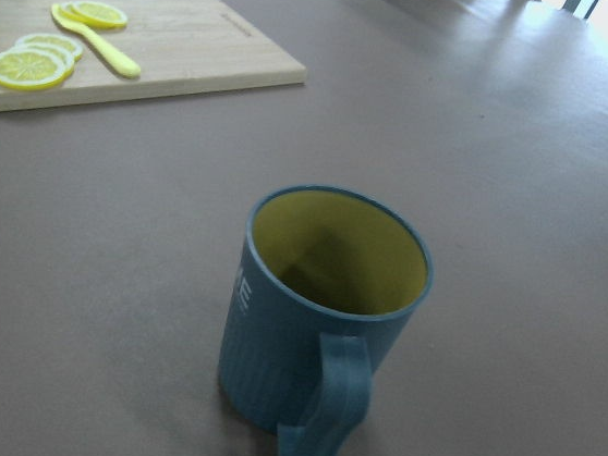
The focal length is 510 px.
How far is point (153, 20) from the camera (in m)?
0.576
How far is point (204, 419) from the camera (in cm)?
24.6
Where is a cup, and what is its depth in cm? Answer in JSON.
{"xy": [333, 275], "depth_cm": 26.7}
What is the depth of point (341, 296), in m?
0.268
